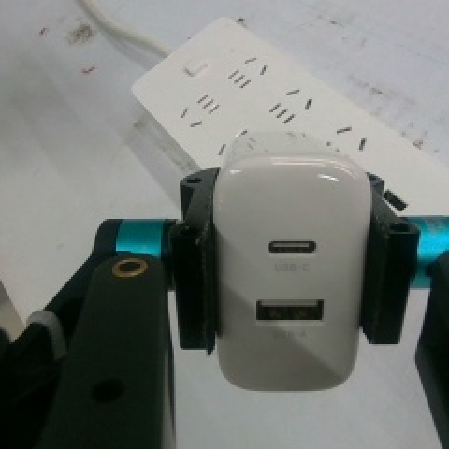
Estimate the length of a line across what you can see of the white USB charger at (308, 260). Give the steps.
True size ≈ 3.4 cm
Opposite edges: (217, 260), (363, 260)
Size in the image = 363 − 217 = 146 px
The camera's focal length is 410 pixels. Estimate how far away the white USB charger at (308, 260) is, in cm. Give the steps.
Depth = focal length × true size / size in the image = 410 × 3.4 / 146 = 9.5 cm
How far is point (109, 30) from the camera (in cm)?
36.5
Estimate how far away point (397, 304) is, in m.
0.091
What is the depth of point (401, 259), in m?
0.087
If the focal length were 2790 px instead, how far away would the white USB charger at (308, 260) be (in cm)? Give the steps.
Depth = focal length × true size / size in the image = 2790 × 3.4 / 146 = 65.0 cm
